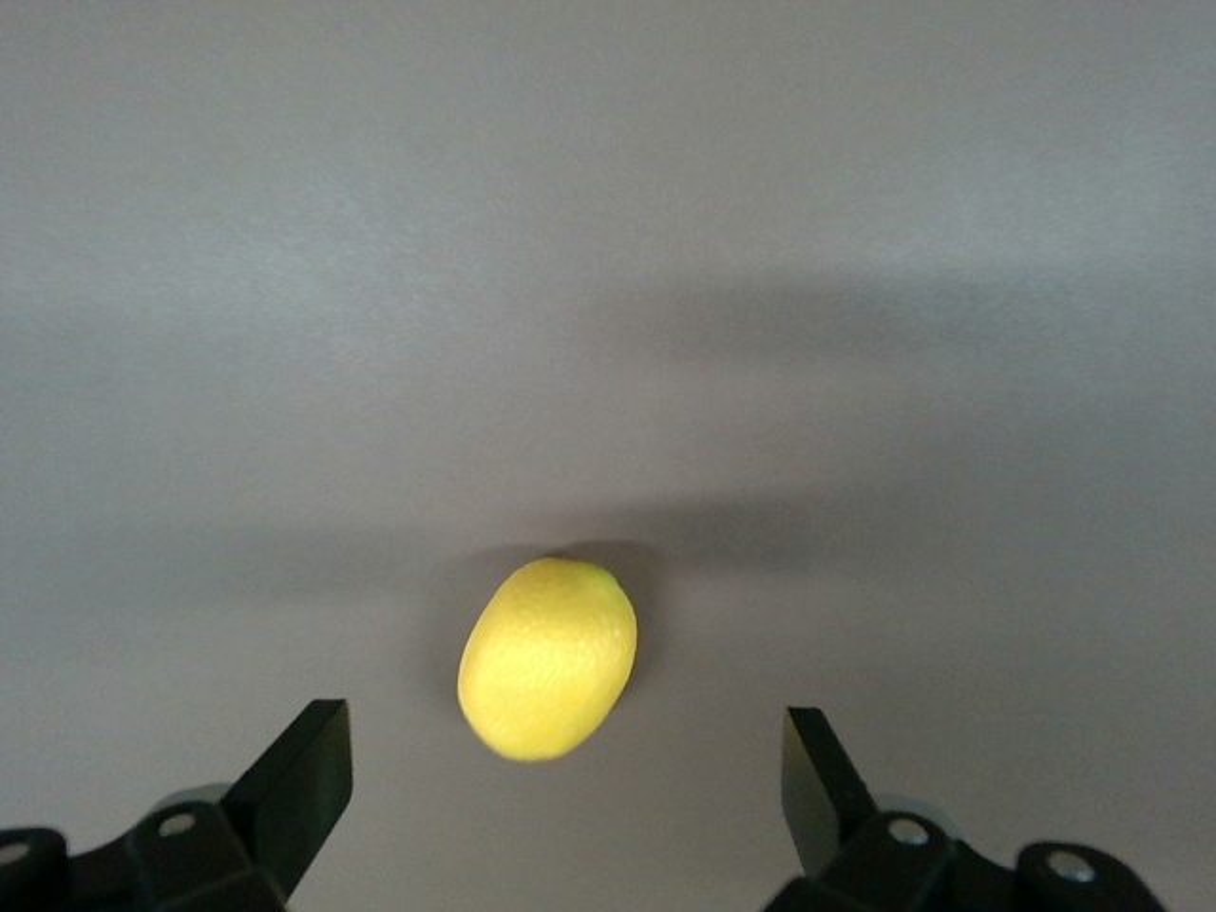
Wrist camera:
Q1. Any idea how wide the lemon is? A rough figure will do.
A1. My estimate is 6 cm.

Q2. From where this photo was taken, how far away is the lemon? A rough figure will do.
A2. Its depth is about 27 cm.

